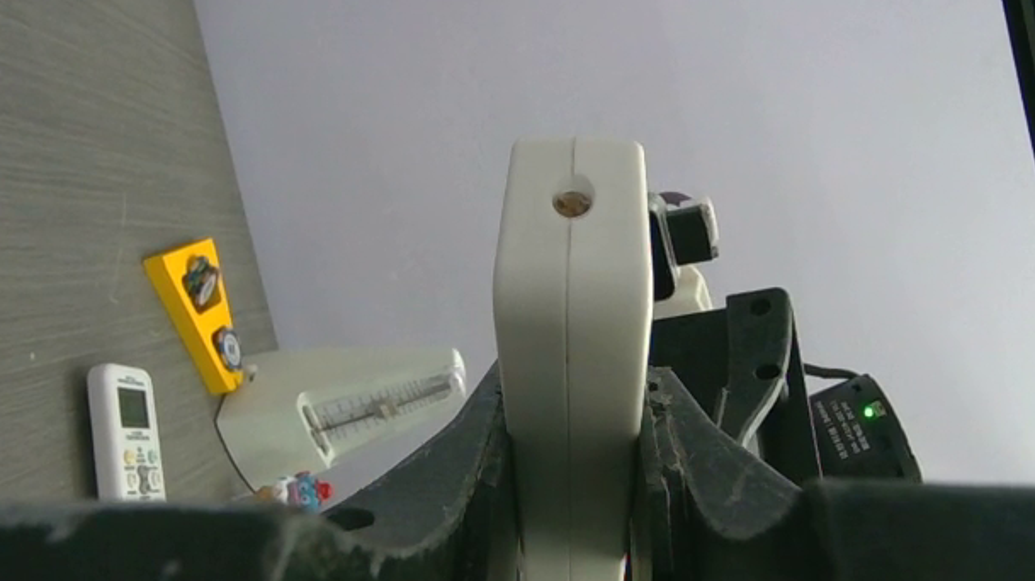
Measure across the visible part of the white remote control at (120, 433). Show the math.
Actual size ≈ 3.9 cm
Endpoints: (94, 436), (156, 429)
Size in pixels = √((156 − 94)² + (436 − 429)²) = 62 px
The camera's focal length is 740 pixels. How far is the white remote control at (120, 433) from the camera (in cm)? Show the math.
Distance = focal length × actual size / size in pixels = 740 × 3.9 / 62 = 46.5 cm
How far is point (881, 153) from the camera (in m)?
0.883
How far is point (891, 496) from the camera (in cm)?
3.5
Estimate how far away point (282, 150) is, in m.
0.821
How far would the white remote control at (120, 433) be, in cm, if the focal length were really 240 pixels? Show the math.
Distance = focal length × actual size / size in pixels = 240 × 3.9 / 62 = 15.1 cm
